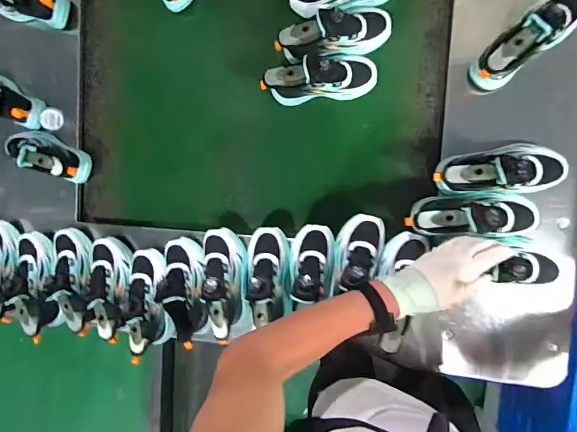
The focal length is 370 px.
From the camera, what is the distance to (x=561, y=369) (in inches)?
26.38

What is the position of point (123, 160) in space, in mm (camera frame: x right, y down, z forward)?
(-399, -135, 892)

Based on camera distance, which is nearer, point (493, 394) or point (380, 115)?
point (380, 115)

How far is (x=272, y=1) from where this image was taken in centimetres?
100.7

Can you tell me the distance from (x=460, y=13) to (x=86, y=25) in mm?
786

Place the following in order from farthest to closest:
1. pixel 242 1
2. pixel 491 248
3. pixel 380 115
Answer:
pixel 242 1 > pixel 380 115 > pixel 491 248

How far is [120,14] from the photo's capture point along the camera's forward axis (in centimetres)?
84.2

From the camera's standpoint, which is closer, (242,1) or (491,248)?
(491,248)

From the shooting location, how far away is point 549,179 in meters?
0.615

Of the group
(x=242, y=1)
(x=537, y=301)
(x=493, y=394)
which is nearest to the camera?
(x=537, y=301)

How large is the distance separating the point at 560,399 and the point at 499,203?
49.2 cm

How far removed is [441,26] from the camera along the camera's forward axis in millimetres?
696

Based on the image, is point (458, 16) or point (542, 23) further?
point (458, 16)

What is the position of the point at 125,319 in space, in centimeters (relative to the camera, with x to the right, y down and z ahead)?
(-31.1, 19.8, 70.3)

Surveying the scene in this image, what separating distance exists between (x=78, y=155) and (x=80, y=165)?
0.021m

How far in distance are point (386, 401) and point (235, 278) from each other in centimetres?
34.0

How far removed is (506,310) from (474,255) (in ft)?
0.784

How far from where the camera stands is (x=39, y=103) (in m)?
0.818

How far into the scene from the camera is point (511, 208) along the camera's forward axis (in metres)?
0.612

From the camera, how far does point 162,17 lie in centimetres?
87.9

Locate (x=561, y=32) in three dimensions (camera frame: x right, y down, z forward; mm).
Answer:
(437, -294, 592)

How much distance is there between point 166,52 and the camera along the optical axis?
0.919m

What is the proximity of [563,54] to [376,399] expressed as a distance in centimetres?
63.2
